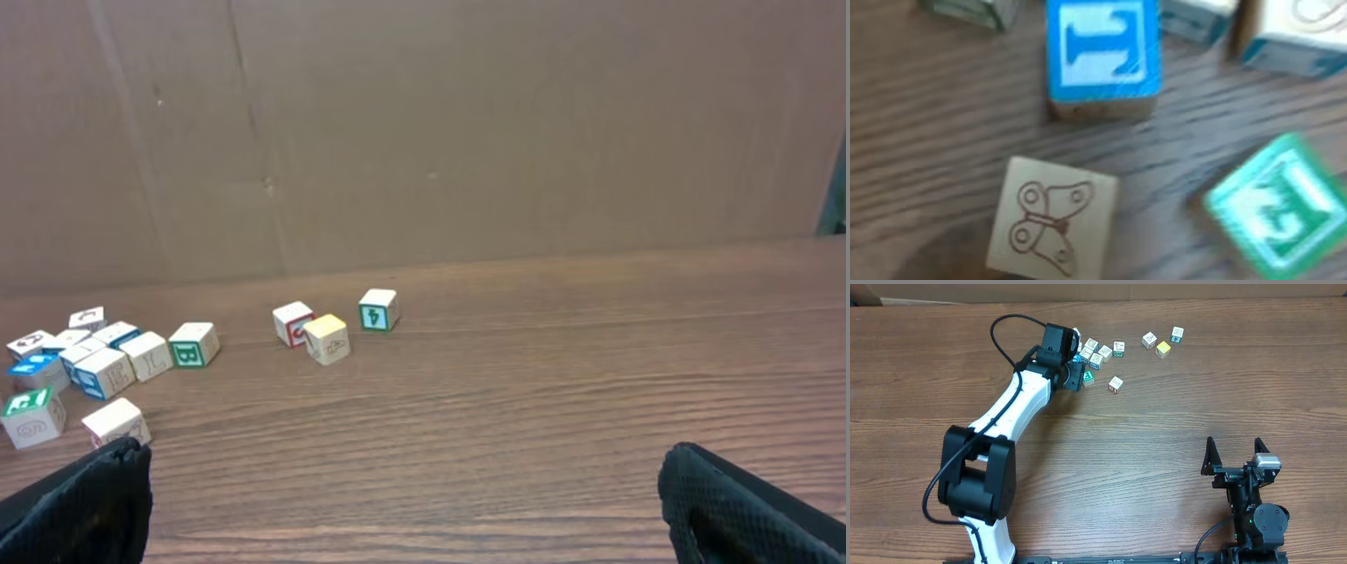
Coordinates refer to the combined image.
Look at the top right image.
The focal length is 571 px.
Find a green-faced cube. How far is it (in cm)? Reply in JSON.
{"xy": [1281, 207], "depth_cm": 14.5}
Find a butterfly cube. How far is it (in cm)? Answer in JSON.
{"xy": [1052, 221], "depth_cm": 14.9}
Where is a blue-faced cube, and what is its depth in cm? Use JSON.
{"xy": [1102, 53], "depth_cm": 15.3}
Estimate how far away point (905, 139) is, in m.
0.19
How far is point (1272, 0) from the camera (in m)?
0.15
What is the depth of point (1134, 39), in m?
0.15
